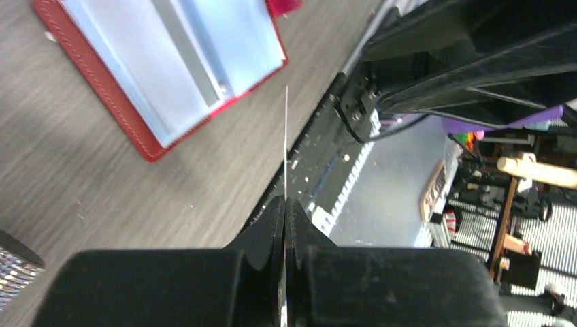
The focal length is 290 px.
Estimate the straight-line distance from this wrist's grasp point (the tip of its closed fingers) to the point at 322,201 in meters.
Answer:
0.218

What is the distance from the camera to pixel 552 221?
9.701ft

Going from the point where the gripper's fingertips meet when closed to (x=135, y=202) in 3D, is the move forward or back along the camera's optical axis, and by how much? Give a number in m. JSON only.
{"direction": "forward", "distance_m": 0.049}

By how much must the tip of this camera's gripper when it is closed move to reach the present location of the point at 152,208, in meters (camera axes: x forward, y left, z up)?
(0.058, 0.094, -0.013)

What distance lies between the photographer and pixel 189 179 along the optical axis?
22.6cm

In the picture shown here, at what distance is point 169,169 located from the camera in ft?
0.700

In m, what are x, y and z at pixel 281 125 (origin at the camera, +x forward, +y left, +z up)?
(0.293, 0.007, 0.039)

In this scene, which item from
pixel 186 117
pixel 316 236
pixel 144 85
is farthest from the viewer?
pixel 186 117

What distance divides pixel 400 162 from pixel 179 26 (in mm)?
438

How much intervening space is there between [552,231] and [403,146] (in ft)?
11.522

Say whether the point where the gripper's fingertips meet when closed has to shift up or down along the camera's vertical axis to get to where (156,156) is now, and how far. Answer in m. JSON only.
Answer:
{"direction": "up", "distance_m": 0.024}

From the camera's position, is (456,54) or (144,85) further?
(456,54)

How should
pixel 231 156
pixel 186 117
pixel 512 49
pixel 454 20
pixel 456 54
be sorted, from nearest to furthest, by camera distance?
pixel 512 49, pixel 454 20, pixel 186 117, pixel 231 156, pixel 456 54

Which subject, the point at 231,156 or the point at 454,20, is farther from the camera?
the point at 231,156

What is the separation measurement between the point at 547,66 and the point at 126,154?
0.221 metres

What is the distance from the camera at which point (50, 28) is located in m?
0.151

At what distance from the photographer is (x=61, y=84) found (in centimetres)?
16.0

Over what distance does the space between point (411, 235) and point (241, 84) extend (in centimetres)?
54.4

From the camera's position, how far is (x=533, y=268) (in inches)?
84.08

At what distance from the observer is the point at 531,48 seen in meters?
0.112

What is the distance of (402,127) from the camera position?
50.4cm

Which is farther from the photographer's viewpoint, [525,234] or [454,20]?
[525,234]

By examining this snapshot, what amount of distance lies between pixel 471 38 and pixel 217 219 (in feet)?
0.714

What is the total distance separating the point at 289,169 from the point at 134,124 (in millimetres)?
163

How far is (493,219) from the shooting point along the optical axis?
2.883m

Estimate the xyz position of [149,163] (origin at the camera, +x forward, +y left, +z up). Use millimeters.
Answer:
(202, 96, 1)

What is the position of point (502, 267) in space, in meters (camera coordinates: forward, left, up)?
(2.216, -1.632, -0.784)
